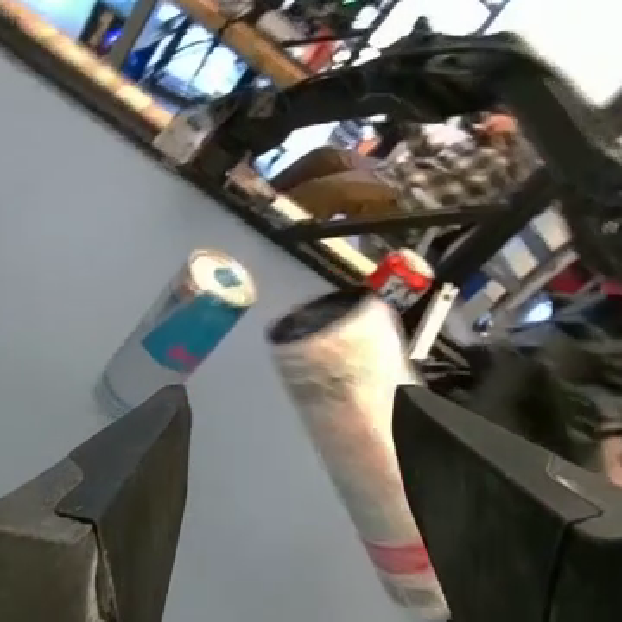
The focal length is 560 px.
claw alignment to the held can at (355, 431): right: 3.9 centimeters, then down: 7.2 centimeters
